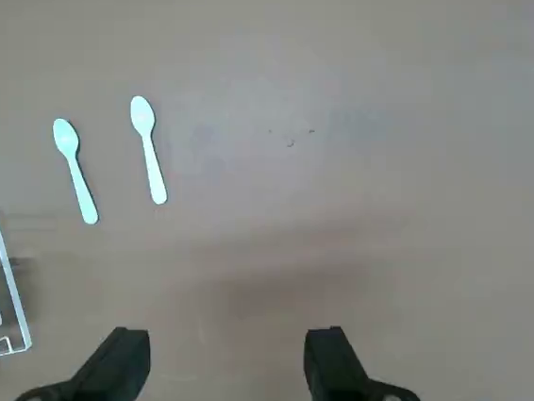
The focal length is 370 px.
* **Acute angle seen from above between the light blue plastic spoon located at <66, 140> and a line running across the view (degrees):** 78 deg
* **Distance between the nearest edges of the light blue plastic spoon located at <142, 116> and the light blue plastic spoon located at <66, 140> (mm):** 84 mm
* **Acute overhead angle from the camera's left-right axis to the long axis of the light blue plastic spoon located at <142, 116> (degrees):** 80 deg
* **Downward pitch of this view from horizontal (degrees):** 85 deg
